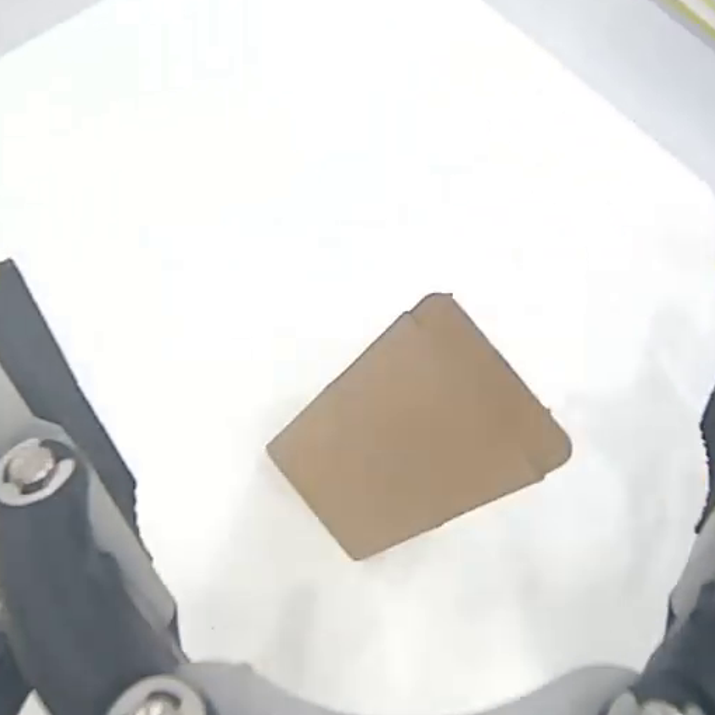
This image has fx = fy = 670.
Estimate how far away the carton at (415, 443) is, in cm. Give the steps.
Physical size: about 7.9 cm
Edge pixels: (349, 365), (471, 510)
Size in the image = sqrt((471 - 349)^2 + (510 - 365)^2) = 189 px
Distance = focal length * physical size / size in the image = 670 * 7.9 / 189 = 28.0 cm
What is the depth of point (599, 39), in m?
2.332
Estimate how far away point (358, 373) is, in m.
0.289
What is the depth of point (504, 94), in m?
0.684
